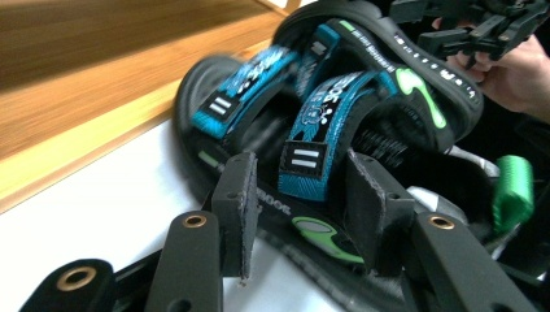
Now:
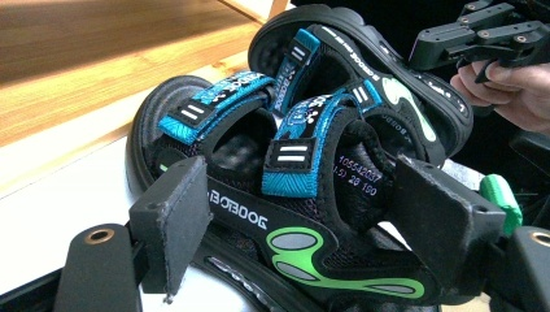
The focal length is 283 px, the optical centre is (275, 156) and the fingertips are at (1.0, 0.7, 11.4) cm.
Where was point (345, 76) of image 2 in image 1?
[363, 67]
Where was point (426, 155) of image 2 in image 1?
[435, 140]
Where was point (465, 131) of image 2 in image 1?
[474, 117]
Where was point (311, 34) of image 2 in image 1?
[330, 29]
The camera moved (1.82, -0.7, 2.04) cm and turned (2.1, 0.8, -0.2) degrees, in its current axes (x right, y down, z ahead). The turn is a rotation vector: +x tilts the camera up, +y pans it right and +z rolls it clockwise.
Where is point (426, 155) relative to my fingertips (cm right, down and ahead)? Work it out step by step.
Same point in image 1: (435, 140)
Lens distortion: small
With the camera's turn undone = (435, 140) rotated by (-2.1, -0.8, 0.2) degrees = (430, 151)
Parallax in x = 430 − 426 = 4 px, too small to triangulate
Estimated depth ≈ 19.6 cm
Right of the camera = (x − centre x) × depth / focal length = (426 − 275) × 19.6 / 283 = 10.5 cm
Down from the camera = (y − centre y) × depth / focal length = (155 − 156) × 19.6 / 283 = -0.1 cm
Offset = (right, down, depth) − fingertips = (10.5, -0.1, 19.6) − (1.0, 0.7, 11.4) = (9.5, -0.8, 8.2) cm
If I closed now, would that point be between the fingertips? no
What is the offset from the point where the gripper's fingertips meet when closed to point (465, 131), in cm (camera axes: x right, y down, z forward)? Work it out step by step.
Same point in image 1: (474, 117)
Lens distortion: small
With the camera's turn undone = (474, 117) rotated by (-2.1, -0.8, 0.2) degrees = (467, 129)
Parallax in x = 467 − 465 = 2 px, too small to triangulate
Estimated depth ≈ 21.0 cm
Right of the camera ≈ 14.3 cm
Down from the camera ≈ -1.8 cm
Offset = (right, down, depth) − fingertips = (14.3, -1.8, 21.0) − (1.0, 0.7, 11.4) = (13.3, -2.5, 9.6) cm
If I closed now, would that point be between the fingertips? no
